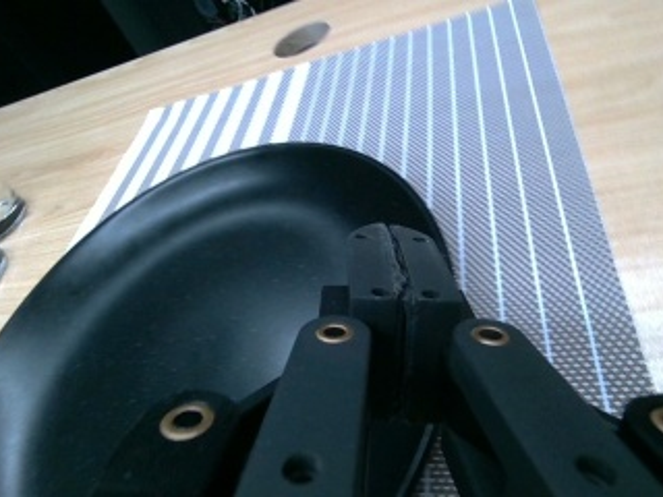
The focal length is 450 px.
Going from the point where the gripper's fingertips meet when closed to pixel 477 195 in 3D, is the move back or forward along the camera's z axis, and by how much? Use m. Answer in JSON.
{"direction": "forward", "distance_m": 0.078}

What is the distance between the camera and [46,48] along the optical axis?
52.97 inches

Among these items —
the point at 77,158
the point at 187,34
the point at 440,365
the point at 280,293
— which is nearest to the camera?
the point at 440,365

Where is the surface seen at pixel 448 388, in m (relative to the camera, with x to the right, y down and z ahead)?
(0.020, 0.024, 0.076)

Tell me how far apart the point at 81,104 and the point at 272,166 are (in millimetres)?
365

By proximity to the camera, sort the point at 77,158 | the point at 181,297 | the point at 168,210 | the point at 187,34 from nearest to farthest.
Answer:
the point at 181,297 → the point at 168,210 → the point at 77,158 → the point at 187,34

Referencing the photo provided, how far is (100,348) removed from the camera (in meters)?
0.212

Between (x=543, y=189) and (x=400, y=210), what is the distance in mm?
60

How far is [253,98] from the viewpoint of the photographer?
0.330 metres

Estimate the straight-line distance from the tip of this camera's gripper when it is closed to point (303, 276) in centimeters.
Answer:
8.5

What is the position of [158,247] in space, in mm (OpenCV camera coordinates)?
(-90, -1, 238)

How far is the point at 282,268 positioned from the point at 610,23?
0.689 feet

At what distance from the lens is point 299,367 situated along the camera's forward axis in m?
0.064

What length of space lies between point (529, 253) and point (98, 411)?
185 mm

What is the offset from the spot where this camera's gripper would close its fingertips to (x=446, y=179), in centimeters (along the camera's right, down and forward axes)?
(3.9, -3.8, 9.2)

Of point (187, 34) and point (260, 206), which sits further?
point (187, 34)

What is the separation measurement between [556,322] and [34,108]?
0.609 m

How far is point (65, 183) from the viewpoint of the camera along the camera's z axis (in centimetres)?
36.9

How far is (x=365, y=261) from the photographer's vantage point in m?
0.095

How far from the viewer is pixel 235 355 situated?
18.3 centimetres

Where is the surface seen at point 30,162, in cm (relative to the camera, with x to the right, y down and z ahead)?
(-28.4, -8.1, 43.3)

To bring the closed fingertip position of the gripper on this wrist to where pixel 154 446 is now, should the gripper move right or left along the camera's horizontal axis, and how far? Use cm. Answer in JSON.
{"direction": "left", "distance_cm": 3.4}

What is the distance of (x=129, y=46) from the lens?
1.349 metres

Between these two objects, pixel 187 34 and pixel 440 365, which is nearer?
pixel 440 365

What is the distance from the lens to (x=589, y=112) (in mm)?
194

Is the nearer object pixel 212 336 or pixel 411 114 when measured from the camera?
pixel 212 336

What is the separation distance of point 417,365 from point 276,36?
37.7 centimetres
